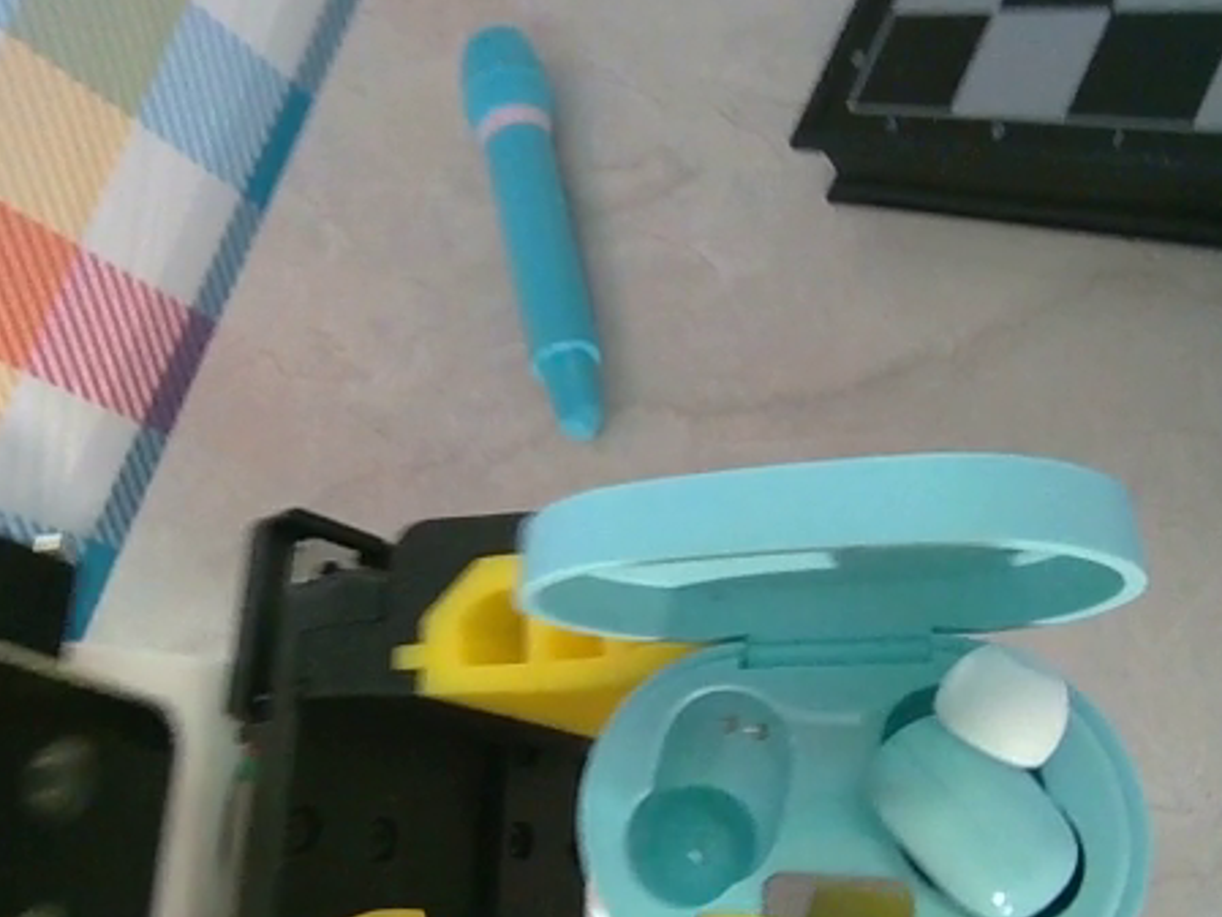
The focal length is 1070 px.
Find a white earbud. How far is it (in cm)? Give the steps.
Location: (1000, 703)
Opposite edges: (980, 748), (1030, 661)
Apparent span = √((1030 − 980)² + (748 − 661)²) = 100 px
True span ≈ 1.1 cm
Distance from the camera = focal length × true span ÷ apparent span = 1070 × 1.1 ÷ 100 = 11.8 cm
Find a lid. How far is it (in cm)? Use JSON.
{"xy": [1005, 518], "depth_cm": 8.6}
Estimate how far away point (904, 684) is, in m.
0.119
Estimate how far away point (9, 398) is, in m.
0.669
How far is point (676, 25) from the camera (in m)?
0.526
